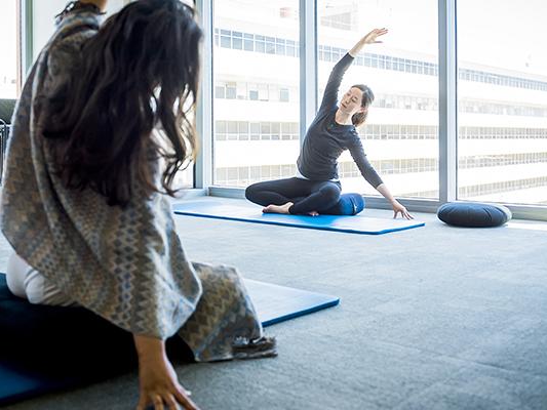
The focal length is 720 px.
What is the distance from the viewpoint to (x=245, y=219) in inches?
171

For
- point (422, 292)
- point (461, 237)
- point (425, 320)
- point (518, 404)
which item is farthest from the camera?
point (461, 237)

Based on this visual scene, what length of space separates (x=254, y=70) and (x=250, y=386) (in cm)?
484

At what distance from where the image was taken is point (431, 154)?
508 cm

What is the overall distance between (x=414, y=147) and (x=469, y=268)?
244 cm

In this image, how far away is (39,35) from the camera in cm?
778

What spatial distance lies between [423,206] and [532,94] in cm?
100

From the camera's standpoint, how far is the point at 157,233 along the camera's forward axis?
1261mm

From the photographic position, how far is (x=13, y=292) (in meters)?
1.61

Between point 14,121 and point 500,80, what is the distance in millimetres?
4100

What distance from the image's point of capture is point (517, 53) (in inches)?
187

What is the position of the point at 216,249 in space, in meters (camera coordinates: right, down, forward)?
(-0.27, 0.21, 3.30)

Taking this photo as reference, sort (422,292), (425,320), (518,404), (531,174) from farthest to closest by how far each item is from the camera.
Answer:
(531,174), (422,292), (425,320), (518,404)

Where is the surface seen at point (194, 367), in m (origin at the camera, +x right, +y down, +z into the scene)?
(-0.18, 0.36, 1.58)

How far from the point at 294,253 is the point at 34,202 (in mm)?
1952

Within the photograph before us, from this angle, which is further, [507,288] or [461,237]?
[461,237]

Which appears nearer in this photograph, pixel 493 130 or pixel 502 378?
pixel 502 378

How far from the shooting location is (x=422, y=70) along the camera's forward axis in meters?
5.11

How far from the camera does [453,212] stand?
168 inches

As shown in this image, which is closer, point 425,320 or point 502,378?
point 502,378

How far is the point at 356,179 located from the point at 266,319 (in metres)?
3.67

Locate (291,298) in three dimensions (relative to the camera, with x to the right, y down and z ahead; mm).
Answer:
(56, 290, 2221)

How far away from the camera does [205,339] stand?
5.17 ft
